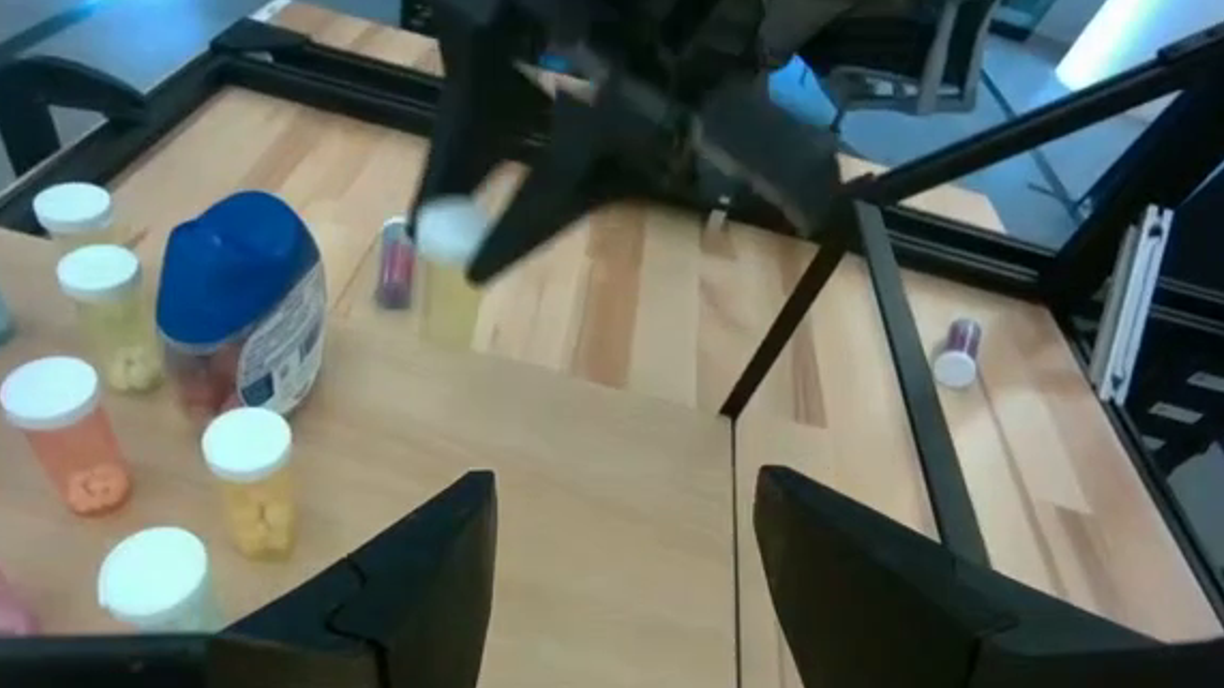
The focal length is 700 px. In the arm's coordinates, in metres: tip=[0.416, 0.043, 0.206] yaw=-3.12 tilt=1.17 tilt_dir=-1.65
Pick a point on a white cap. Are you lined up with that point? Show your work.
White cap: at (247, 436)
Going straight down, the gripper lands: below the picture
Offset right in the picture ≈ -0.092 m
Offset up in the picture ≈ 0.082 m
Picture right, in the arm's axes = (cos(yaw), sin(yaw)) = (cos(-3.12), sin(-3.12)) = (-1.000, -0.022)
Picture up, in the arm's axes = (-sin(yaw), cos(yaw)) = (0.022, -1.000)
Move = offset right × picture right + offset up × picture up = -0.092 × (-1.000, -0.022) + 0.082 × (0.022, -1.000) = (0.094, -0.080) m
Target = tip + move = (0.416, 0.043) + (0.094, -0.080) = (0.510, -0.037) m
Length of the move = √(0.094² + (-0.080)²) = 0.123 m
Lined up (within 0.02 m)? 0.123 ≥ 0.02, so no
